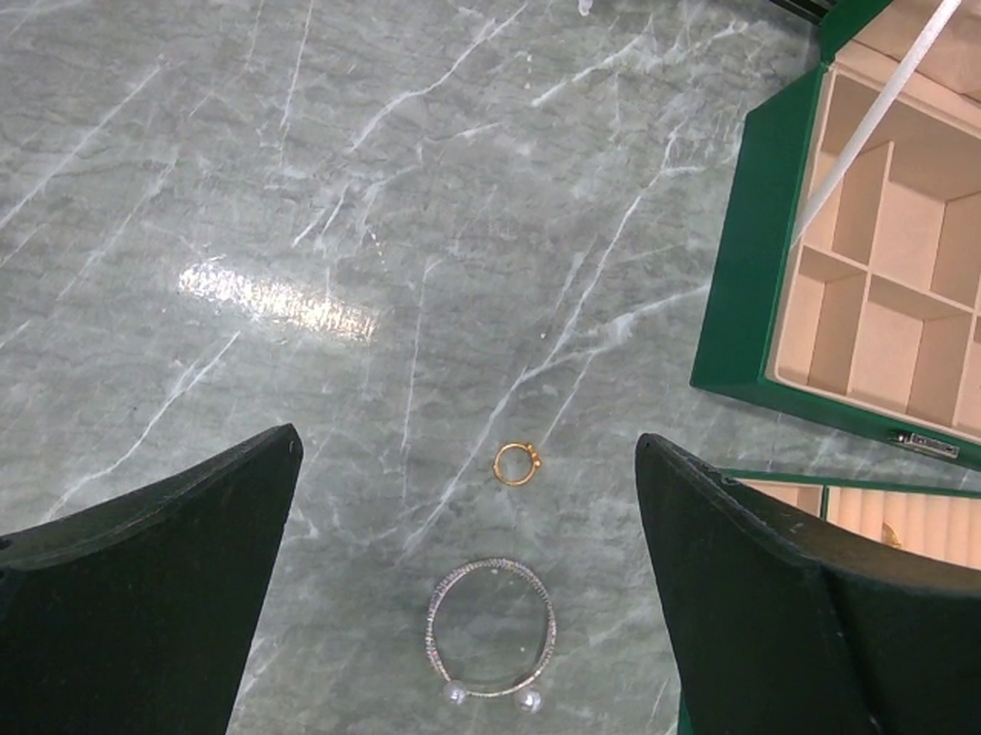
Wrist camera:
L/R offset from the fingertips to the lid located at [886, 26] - 0.202 meters right.
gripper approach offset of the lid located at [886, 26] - 0.244 meters.
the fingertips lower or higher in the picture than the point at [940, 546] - Higher.
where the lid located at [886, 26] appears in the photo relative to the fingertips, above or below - Above.
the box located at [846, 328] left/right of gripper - Right.
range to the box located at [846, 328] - 0.341 meters.
